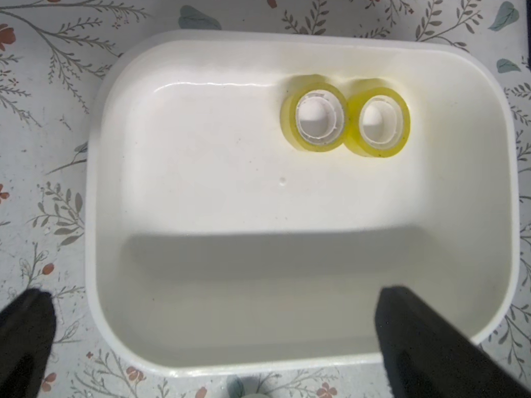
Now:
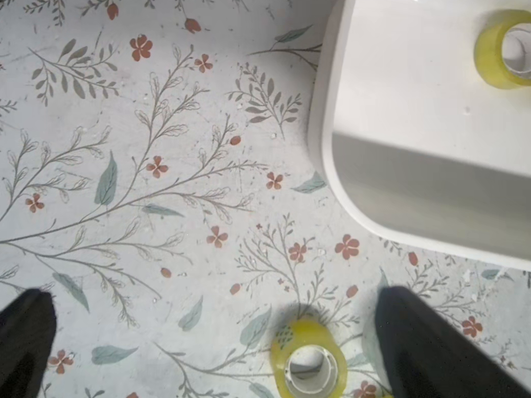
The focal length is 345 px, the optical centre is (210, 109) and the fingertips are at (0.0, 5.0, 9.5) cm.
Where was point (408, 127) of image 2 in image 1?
[222, 212]
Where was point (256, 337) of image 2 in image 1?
out of view
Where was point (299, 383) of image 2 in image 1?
out of view
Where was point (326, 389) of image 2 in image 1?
out of view
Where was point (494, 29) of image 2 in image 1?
[289, 98]
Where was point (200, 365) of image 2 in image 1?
out of view
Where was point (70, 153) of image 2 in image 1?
out of view
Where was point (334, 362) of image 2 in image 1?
out of view
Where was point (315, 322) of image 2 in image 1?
out of view
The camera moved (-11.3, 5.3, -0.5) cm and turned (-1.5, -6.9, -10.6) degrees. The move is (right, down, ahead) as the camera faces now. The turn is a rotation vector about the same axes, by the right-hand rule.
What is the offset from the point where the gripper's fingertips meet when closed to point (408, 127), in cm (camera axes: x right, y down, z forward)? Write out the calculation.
Match in image 1: (222, 212)
Lens distortion: small
Without the rotation = (222, 212) rotated by (1.5, 6.9, 10.6) degrees = (245, 207)
Disparity in x = 245 − 408 = -163 px
Pixels from centre = 245 − 210 = 35 px
Depth = (focal length × move right − pixels from centre × move ahead) ÷ disparity = (345 × (-11.3) − 35 × (-0.5)) ÷ (-163) = (-3898.5 − (-17.5)) ÷ (-163) = -3881 ÷ (-163) = 23.8 cm
Right of the camera ≈ 13.6 cm
Down from the camera ≈ 1.1 cm
From the fingertips = (right, down, depth) − fingertips = (13.6, 1.1, 23.8) − (0.0, 5.0, 9.5) = (13.6, -3.9, 14.3) cm
Between the fingers? no
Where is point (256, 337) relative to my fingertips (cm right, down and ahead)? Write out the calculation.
Match in image 1: out of view, so can't triangulate
Estimated depth ≈ 24.5 cm
Right of the camera ≈ 3.2 cm
Down from the camera ≈ 15.2 cm
From the fingertips = (right, down, depth) − fingertips = (3.2, 15.2, 24.5) − (0.0, 5.0, 9.5) = (3.2, 10.2, 15.0) cm
Between the fingers? no
